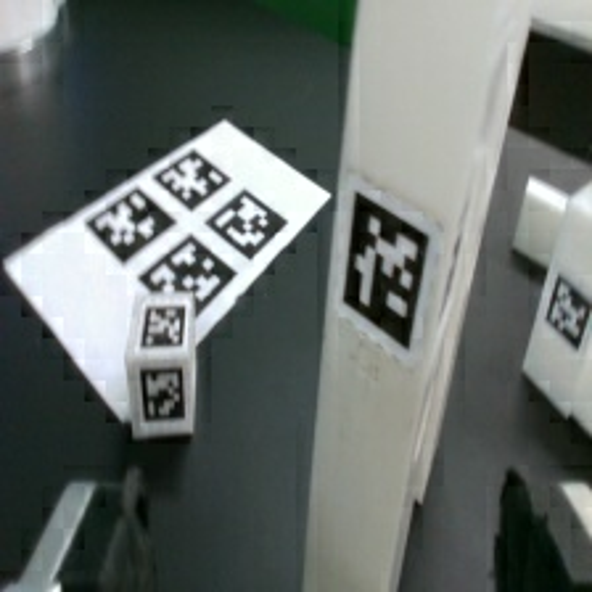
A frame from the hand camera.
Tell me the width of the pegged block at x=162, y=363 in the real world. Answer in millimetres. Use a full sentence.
Edge to edge, the pegged block at x=162, y=363 spans 31 mm.
